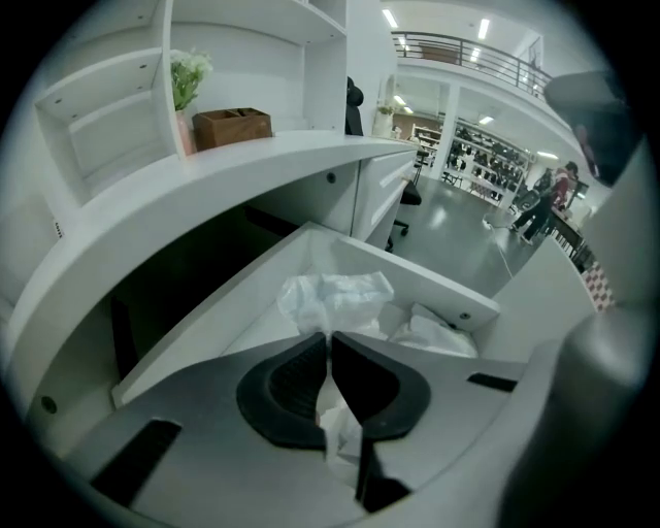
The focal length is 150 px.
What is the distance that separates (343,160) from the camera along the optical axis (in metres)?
0.109

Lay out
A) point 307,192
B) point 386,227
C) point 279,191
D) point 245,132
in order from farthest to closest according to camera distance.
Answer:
1. point 386,227
2. point 245,132
3. point 279,191
4. point 307,192

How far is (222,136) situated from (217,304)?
0.414 meters

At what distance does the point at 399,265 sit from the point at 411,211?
182.8 centimetres

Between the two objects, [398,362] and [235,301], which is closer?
[398,362]

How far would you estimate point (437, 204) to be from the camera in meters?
1.934

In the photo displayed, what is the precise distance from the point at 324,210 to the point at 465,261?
4.952ft

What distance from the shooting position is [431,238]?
51.45 inches

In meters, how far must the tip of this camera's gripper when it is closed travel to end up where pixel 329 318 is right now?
0.014

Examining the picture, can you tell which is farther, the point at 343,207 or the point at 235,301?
the point at 343,207

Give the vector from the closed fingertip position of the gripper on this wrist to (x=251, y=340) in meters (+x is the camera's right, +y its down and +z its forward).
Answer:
(-0.111, 0.052, 0.071)

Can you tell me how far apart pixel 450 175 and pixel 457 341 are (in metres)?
4.956

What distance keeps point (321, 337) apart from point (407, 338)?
12.2 centimetres

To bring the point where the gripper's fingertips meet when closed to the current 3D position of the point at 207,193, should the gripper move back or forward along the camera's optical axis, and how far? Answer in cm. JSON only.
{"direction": "back", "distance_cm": 5.7}

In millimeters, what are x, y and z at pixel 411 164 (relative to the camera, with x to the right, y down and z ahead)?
(316, -372, 496)

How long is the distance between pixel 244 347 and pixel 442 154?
4616mm

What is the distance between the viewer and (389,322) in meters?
0.202

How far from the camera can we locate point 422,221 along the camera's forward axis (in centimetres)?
152.4

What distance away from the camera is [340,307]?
11.2 cm

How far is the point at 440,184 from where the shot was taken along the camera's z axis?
290.8cm

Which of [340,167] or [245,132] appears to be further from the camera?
[245,132]

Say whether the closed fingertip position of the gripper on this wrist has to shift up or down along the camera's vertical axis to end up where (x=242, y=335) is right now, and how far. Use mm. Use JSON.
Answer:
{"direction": "down", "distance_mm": 48}

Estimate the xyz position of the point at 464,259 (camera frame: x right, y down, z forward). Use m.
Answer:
(1.215, -0.021, 1.137)

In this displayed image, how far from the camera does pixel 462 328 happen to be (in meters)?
0.172

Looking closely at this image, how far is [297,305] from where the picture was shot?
0.383 feet

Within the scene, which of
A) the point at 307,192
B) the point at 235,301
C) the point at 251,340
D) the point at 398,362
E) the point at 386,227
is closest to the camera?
the point at 398,362

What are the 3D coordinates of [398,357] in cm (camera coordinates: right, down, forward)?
(3.5, 4.8, 6.7)
